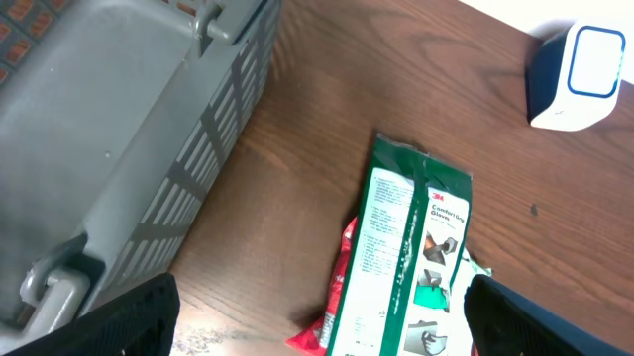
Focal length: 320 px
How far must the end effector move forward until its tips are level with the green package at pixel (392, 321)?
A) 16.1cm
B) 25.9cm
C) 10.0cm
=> A
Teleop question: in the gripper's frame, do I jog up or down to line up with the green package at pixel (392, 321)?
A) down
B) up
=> A
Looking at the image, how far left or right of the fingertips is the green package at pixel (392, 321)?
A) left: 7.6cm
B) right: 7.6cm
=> B
